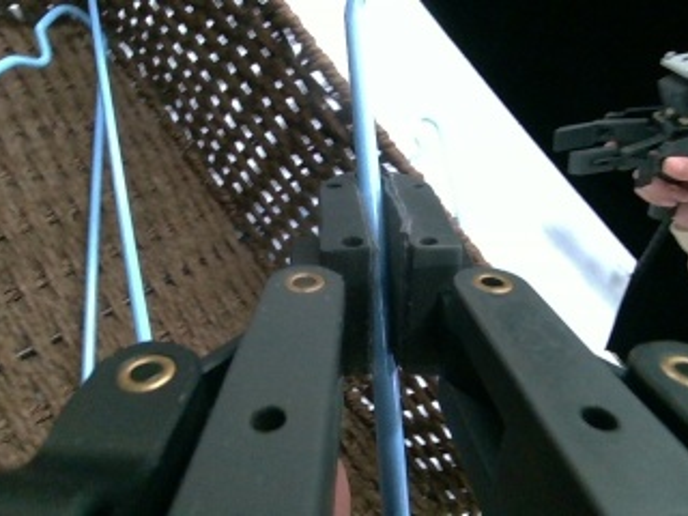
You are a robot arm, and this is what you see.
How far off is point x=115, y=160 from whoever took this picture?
24.9 cm.
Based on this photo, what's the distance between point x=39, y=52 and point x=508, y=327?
29.8 cm.
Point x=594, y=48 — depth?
102.7 cm.
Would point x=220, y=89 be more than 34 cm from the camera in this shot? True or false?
False.
